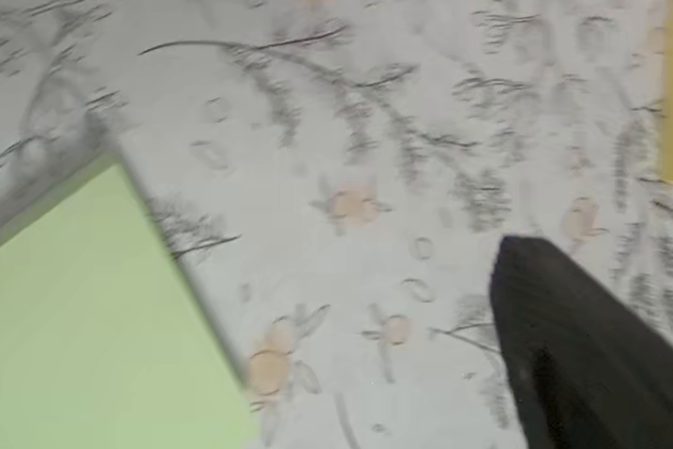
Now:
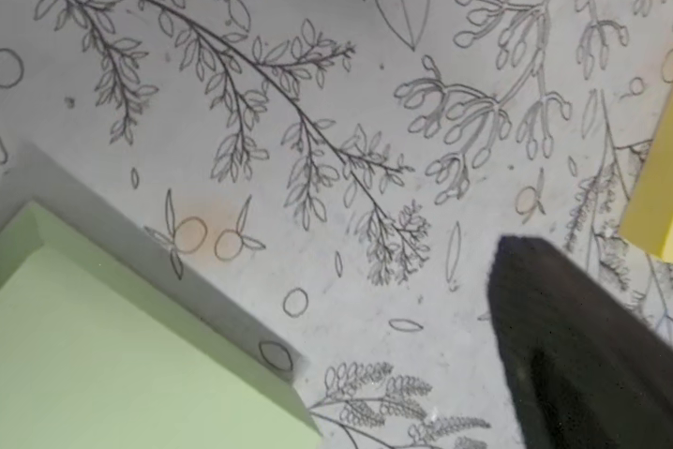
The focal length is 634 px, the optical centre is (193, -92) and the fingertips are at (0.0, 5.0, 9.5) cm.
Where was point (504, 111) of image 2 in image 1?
[535, 93]
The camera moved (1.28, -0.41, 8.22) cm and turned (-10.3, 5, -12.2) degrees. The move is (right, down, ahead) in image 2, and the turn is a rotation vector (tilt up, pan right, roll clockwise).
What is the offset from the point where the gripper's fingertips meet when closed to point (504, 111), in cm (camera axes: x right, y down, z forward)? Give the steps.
Match in image 1: (535, 93)
Lens distortion: small
With the camera's turn undone = (535, 93) rotated by (10.3, -5, 12.2) degrees = (423, 27)
Disparity in y = 27 − 111 = -84 px
Pixels from centre = 27 − (-92) = 119 px
Depth = (focal length × move down − pixels from centre × move ahead) / disparity = (634 × (-0.41) − 119 × 8.22) / (-84) = (-259.94 − 978.18) / (-84) = -1238.12 / (-84) = 14.7 cm
Right of the camera ≈ 7.3 cm
Down from the camera ≈ 4.4 cm
From the fingertips = (right, down, depth) − fingertips = (7.3, 4.4, 14.7) − (0.0, 5.0, 9.5) = (7.3, -0.6, 5.2) cm
Between the fingers? no
